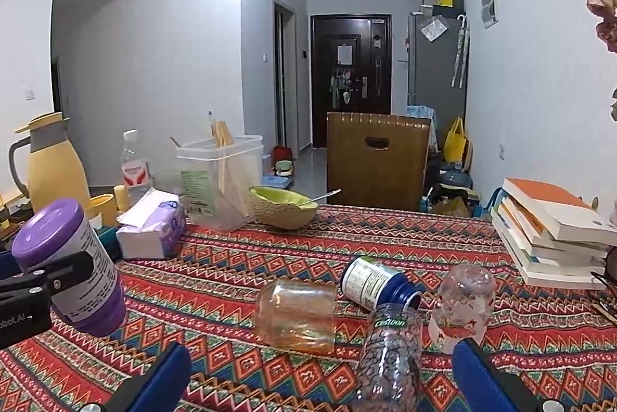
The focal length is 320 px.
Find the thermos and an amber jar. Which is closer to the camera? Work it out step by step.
Thermos: at (51, 166), depth ≈ 42.9 cm
Amber jar: at (295, 317), depth ≈ 32.1 cm
Comparison: 32.1 < 42.9
Closer to the camera: amber jar
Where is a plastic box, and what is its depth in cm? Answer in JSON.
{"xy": [220, 182], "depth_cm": 57.9}
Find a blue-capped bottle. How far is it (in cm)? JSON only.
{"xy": [376, 283], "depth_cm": 37.9}
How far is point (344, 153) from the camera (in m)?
1.167
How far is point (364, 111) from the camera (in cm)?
439.6
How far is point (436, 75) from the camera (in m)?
2.498
